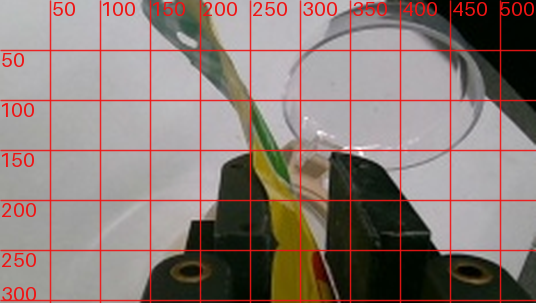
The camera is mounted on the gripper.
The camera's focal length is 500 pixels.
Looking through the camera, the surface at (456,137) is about 21.4 cm away.
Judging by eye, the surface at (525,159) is 46.3 cm from the camera.
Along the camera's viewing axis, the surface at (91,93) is 31.6 cm out.
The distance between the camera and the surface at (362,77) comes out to 21.5 cm.
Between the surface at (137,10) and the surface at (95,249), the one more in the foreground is the surface at (95,249).
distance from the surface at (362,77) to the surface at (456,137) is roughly 4.7 cm
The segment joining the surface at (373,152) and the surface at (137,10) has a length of 21.1 cm.
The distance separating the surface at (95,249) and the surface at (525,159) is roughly 38.4 cm.
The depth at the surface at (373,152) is 23.6 cm.
